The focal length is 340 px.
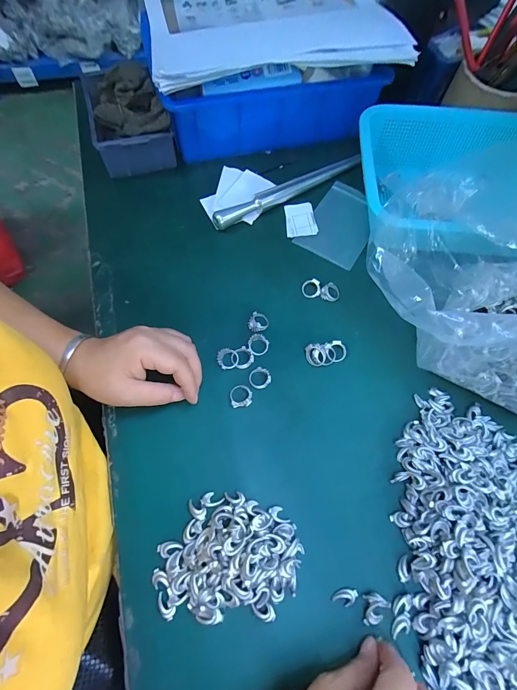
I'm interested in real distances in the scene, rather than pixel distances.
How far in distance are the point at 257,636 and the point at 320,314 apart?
296 mm

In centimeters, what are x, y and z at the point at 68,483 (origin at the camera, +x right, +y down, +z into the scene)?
(-12.5, 9.1, 22.1)

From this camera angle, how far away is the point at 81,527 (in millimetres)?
225

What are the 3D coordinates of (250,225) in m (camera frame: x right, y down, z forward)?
(-0.010, -0.151, 0.429)

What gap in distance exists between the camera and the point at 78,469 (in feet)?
0.78

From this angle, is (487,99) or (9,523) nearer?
(9,523)

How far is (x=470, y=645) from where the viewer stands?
0.25m

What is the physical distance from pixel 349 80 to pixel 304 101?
0.06 m

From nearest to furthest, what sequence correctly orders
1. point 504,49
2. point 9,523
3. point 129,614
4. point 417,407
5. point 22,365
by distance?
point 9,523, point 22,365, point 129,614, point 417,407, point 504,49

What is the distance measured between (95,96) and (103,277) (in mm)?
268

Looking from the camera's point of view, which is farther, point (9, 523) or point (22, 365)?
point (22, 365)

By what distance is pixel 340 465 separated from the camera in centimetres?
32.1

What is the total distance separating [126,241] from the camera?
0.42 m

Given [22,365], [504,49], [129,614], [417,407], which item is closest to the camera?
[22,365]

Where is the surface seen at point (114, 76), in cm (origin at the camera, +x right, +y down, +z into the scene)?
(-18.9, -35.2, 44.3)

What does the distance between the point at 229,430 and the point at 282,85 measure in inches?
16.01

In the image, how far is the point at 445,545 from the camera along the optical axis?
27.0cm

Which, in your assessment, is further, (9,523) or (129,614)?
(129,614)

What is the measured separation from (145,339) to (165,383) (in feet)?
0.16

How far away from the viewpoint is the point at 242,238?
0.42m

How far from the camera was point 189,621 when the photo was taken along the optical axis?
266 mm

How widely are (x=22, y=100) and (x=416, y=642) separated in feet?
9.43

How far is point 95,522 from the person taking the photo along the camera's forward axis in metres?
0.27
